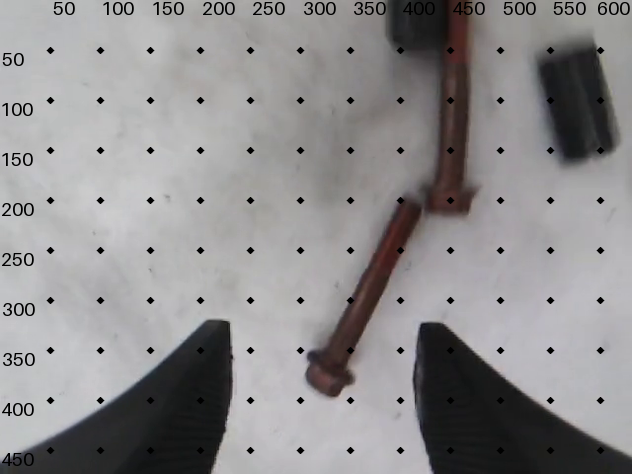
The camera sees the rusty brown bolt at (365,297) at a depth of 185 mm.
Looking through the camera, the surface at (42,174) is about 185 mm away.
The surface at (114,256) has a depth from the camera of 189 mm.
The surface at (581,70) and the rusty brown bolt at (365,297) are 110 mm apart.
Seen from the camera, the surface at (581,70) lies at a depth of 171 mm.
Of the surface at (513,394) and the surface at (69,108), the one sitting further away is the surface at (69,108).
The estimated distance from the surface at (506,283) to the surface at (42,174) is 184 mm.
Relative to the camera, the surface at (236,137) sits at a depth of 185 mm.
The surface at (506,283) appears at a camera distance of 195 mm.
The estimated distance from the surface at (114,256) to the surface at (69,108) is 58 mm.
